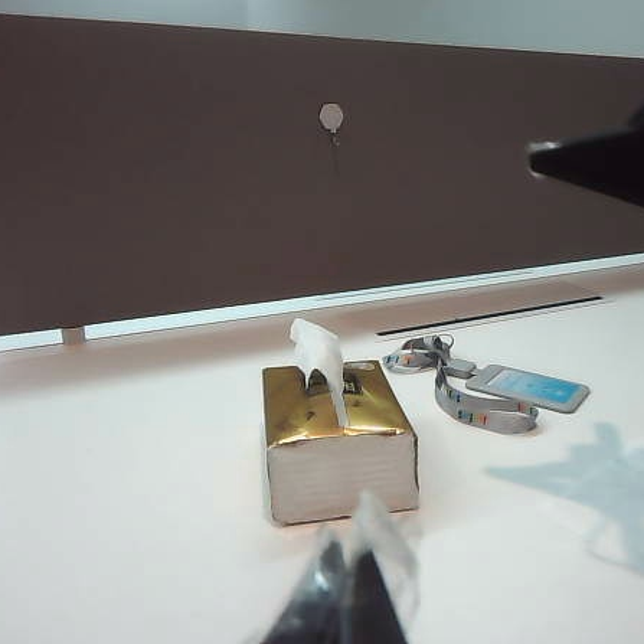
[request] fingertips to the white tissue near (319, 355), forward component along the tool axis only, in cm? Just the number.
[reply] 32.4
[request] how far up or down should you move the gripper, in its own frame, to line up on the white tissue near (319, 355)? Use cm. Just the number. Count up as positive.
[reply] -18.1
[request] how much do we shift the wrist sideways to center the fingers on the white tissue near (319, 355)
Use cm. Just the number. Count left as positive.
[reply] +5.9
